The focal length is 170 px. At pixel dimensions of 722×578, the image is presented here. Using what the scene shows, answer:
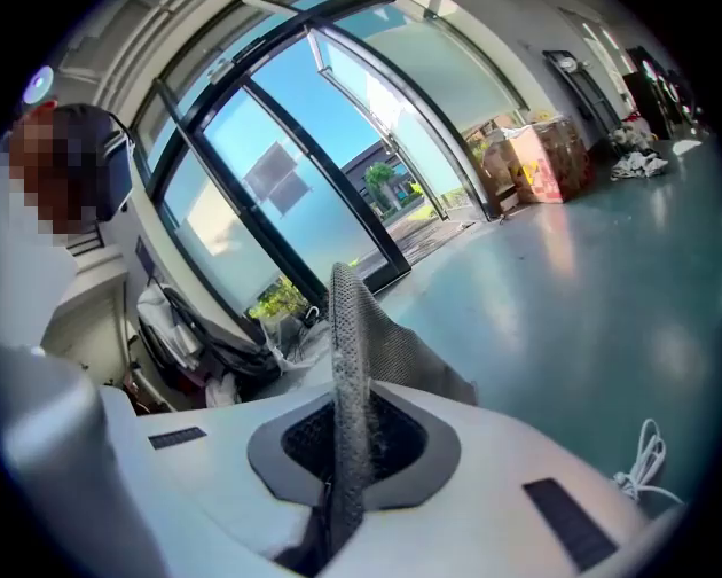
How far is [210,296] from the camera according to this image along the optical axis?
1463 millimetres

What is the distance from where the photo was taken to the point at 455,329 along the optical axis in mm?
610

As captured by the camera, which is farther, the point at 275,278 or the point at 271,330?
the point at 275,278

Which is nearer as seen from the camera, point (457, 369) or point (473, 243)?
point (457, 369)

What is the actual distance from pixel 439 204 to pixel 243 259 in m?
2.069

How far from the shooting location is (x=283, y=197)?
1.213 metres

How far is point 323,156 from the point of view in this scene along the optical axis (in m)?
1.056

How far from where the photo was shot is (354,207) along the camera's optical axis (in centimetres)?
118.2

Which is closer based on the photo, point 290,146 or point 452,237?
point 290,146

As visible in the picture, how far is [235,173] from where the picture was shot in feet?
3.702

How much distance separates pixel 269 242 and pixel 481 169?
176.3cm

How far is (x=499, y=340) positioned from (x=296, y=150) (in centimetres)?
164.6

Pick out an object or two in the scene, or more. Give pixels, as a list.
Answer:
- grey dust bag (362, 327)

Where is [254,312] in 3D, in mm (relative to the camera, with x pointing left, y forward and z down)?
(1197, 1765, 261)

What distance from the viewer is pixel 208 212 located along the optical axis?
126.7 cm

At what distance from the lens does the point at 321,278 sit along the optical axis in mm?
1449

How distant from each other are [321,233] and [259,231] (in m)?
0.531

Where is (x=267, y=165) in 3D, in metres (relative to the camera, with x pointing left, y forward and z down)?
(0.743, 1.115, -0.986)
